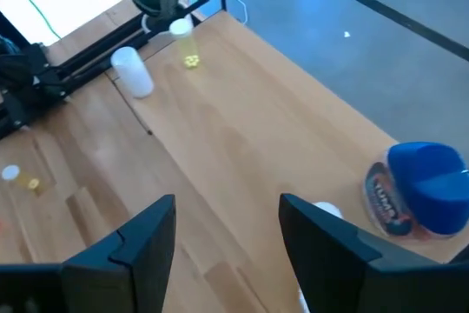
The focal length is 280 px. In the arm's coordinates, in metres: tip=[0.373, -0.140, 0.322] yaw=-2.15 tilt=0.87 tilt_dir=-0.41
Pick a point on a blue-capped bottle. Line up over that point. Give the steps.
Blue-capped bottle: pixel (420, 189)
Going straight down, the gripper lands at: (254, 265)
Error right in the image ≈ 0.118 m
Error up in the image ≈ 0.035 m
Image right, in the arm's axes = (cos(yaw), sin(yaw)) = (cos(-2.15), sin(-2.15)) = (-0.547, -0.837)
Image up, in the arm's axes = (-sin(yaw), cos(yaw)) = (0.837, -0.547)
Move = error right × image right + error up × image up = 0.118 × (-0.547, -0.837) + 0.035 × (0.837, -0.547) = (-0.035, -0.118) m
New position = tip + move = (0.373, -0.140) + (-0.035, -0.118) = (0.338, -0.258) m
Length of the move = √((-0.035)² + (-0.118)²) = 0.123 m
Lined up to begin with (within 0.02 m)? 0.123 ≥ 0.02, so no
